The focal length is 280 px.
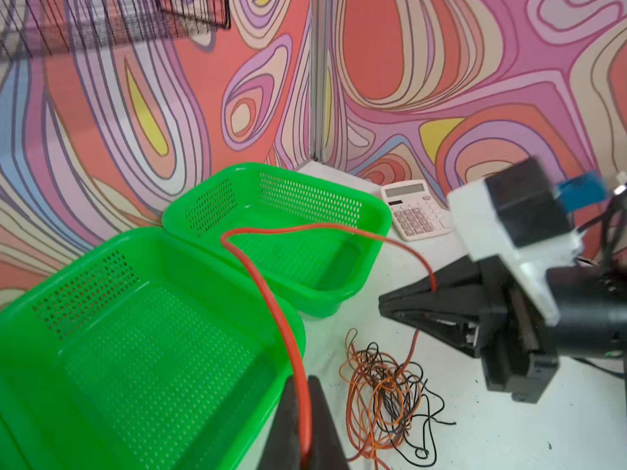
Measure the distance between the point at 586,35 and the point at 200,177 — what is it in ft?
2.313

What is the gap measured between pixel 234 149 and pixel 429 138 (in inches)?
18.16

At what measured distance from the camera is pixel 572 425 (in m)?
0.378

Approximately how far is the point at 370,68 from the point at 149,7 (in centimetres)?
47.2

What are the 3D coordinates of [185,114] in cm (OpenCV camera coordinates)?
(-24.0, -21.2, 51.7)

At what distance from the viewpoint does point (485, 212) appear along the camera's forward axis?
14.8cm

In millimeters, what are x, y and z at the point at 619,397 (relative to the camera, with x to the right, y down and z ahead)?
(411, 205, 402)

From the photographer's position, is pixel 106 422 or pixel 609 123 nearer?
pixel 106 422

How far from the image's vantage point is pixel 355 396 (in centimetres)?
39.2

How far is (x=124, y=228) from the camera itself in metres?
0.495

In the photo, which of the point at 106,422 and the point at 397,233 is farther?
the point at 397,233

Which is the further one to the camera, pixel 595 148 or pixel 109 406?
pixel 595 148

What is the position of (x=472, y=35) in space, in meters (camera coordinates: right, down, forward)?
(0.297, -0.350, 0.542)

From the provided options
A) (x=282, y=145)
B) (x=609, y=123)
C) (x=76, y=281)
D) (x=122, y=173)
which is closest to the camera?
(x=76, y=281)

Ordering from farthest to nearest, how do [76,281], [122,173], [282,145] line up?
[282,145] → [122,173] → [76,281]

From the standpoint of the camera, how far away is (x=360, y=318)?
0.477 m

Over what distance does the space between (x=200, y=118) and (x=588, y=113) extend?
69.7cm

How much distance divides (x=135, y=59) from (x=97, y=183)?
191 millimetres

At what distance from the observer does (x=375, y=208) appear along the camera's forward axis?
21.39 inches

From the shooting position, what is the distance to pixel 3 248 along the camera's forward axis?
0.368 metres

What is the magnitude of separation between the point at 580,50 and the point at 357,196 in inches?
16.21

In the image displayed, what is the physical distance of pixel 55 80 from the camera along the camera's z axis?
1.168 feet

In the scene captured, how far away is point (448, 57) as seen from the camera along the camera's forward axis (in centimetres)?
58.3
